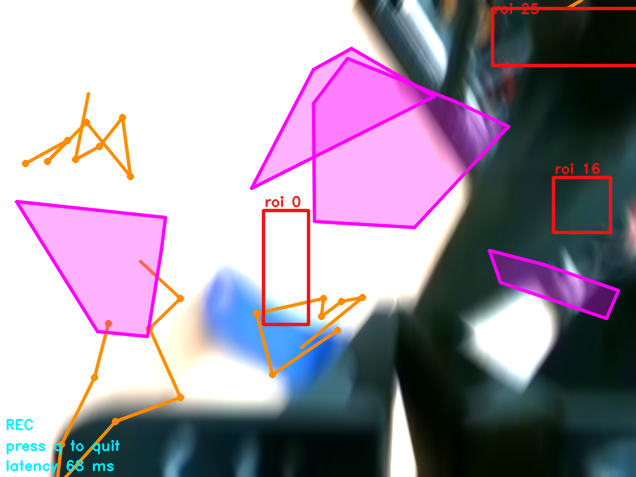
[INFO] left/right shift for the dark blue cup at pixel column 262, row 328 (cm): left: 5.0
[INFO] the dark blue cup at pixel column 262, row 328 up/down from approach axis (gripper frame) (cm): down: 4.9
